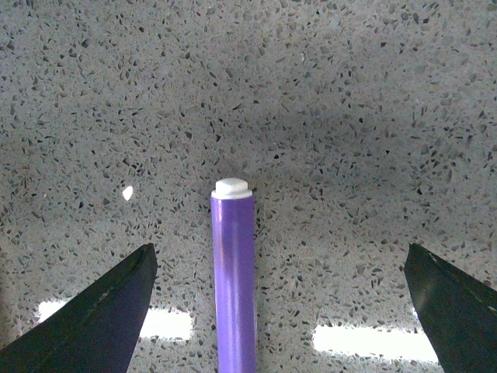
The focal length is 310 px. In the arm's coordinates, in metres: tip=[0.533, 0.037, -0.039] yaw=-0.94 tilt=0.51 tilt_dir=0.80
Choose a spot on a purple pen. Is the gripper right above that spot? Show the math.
Purple pen: pixel (231, 200)
Going straight down, the gripper lands at: (275, 242)
Offset right in the picture ≈ -0.016 m
Offset up in the picture ≈ 0.018 m
Picture right, in the arm's axes = (cos(yaw), sin(yaw)) = (cos(-0.94), sin(-0.94)) = (0.590, -0.808)
Picture up, in the arm's axes = (-sin(yaw), cos(yaw)) = (0.808, 0.590)
Move = offset right × picture right + offset up × picture up = -0.016 × (0.590, -0.808) + 0.018 × (0.808, 0.590) = (0.005, 0.024) m
Target = tip + move = (0.533, 0.037) + (0.005, 0.024) = (0.538, 0.061) m
Distance to move = √(0.005² + 0.024²) = 0.025 m
Lined up (within 0.02 m)? 0.025 ≥ 0.02, so no
